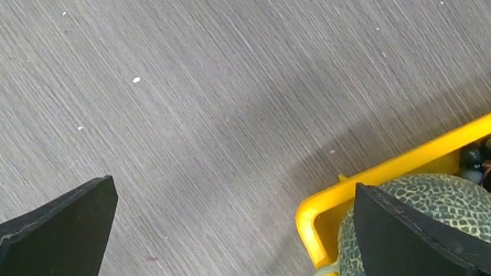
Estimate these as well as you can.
The gripper tips — how far from the yellow tray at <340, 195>, in centimeters? Tell me briefly.

The fingertips are 17.1 cm from the yellow tray.

what's the forward distance to the netted green melon at <457, 202> from the fingertips along the gripper's pointing direction
(Unit: centimeters) Tell me briefly.

Estimated 4.5 cm.

left shift needed to align gripper with the netted green melon at <457, 202>? True or false?

False

